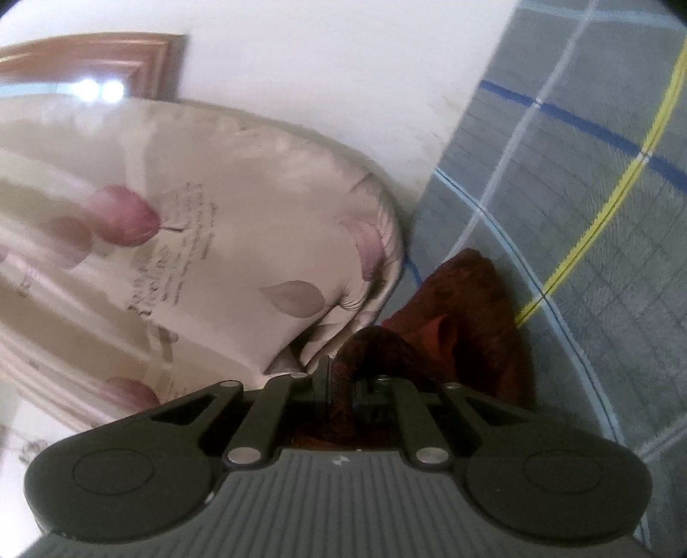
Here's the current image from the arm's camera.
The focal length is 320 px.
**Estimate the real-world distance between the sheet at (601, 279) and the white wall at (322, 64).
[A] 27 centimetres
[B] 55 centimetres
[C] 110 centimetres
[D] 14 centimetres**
A

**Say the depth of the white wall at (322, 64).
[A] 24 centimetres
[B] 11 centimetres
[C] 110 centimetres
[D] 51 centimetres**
A

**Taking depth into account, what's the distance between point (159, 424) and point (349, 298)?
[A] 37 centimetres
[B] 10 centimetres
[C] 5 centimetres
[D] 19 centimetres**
A

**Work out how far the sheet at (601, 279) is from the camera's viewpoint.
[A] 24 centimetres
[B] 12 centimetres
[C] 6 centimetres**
B

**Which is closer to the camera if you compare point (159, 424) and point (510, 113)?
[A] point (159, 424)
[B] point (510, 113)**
A

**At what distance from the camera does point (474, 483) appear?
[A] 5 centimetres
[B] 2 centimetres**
A

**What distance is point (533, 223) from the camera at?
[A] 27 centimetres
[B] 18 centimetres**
B

